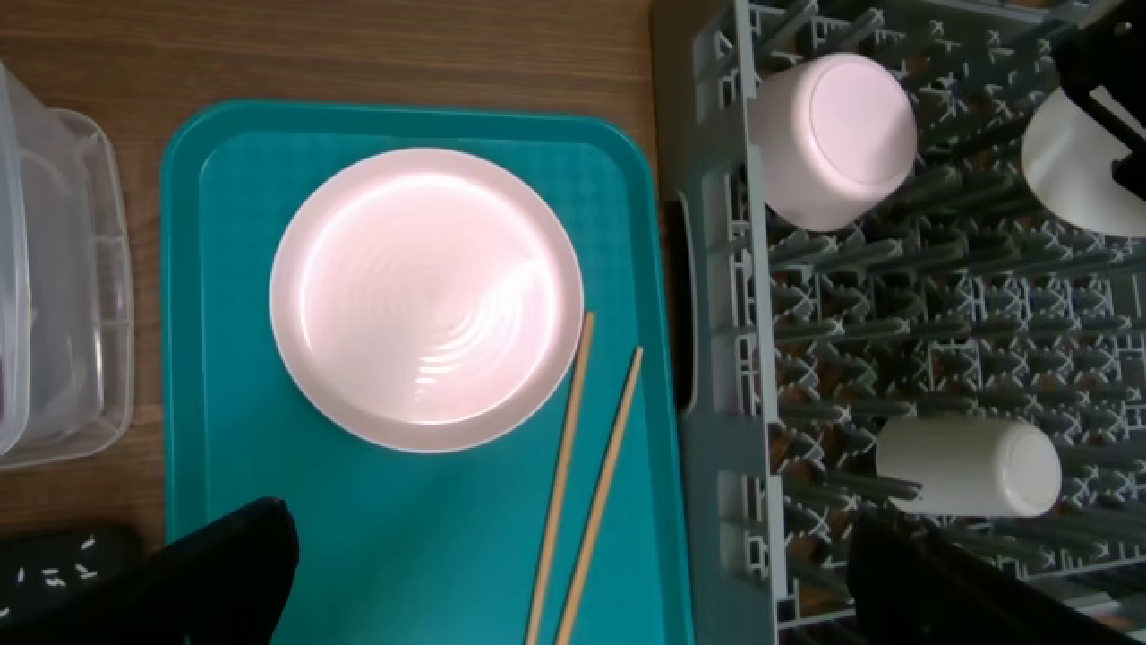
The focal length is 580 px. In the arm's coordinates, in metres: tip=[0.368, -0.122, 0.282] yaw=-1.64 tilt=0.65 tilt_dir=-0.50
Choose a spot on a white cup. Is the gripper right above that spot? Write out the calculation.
White cup: at (829, 119)
Going straight down, the gripper lands at: (434, 432)
Offset right in the picture ≈ 0.225 m
Offset up in the picture ≈ 0.196 m
Picture right, in the arm's axes = (cos(yaw), sin(yaw)) = (cos(-1.64), sin(-1.64)) = (-0.069, -0.998)
Picture up, in the arm's axes = (-sin(yaw), cos(yaw)) = (0.998, -0.069)
Move = offset right × picture right + offset up × picture up = 0.225 × (-0.069, -0.998) + 0.196 × (0.998, -0.069) = (0.180, -0.238) m
Goal = tip + move = (0.368, -0.122) + (0.180, -0.238) = (0.548, -0.360) m
Length of the move = √(0.180² + (-0.238)²) = 0.298 m
Lined up (within 0.02 m)? 0.298 ≥ 0.02, so no
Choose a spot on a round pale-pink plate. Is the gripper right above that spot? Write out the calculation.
Round pale-pink plate: at (427, 298)
Going straight down, the gripper lands at: (434, 432)
Offset right in the picture ≈ -0.008 m
Offset up in the picture ≈ 0.084 m
Picture right, in the arm's axes = (cos(yaw), sin(yaw)) = (cos(-1.64), sin(-1.64)) = (-0.069, -0.998)
Picture up, in the arm's axes = (-sin(yaw), cos(yaw)) = (0.998, -0.069)
Move = offset right × picture right + offset up × picture up = -0.008 × (-0.069, -0.998) + 0.084 × (0.998, -0.069) = (0.084, 0.002) m
Goal = tip + move = (0.368, -0.122) + (0.084, 0.002) = (0.452, -0.120) m
Length of the move = √(0.084² + 0.002²) = 0.084 m
Lined up (within 0.02 m)? 0.084 ≥ 0.02, so no
